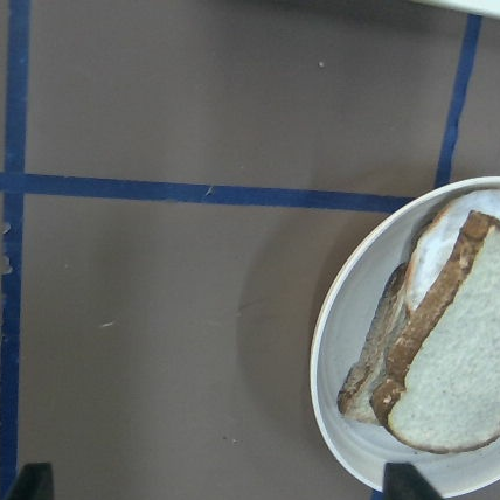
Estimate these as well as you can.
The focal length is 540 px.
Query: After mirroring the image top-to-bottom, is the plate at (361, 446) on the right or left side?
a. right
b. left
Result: a
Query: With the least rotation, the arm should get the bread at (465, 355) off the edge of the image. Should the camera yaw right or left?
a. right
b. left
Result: b
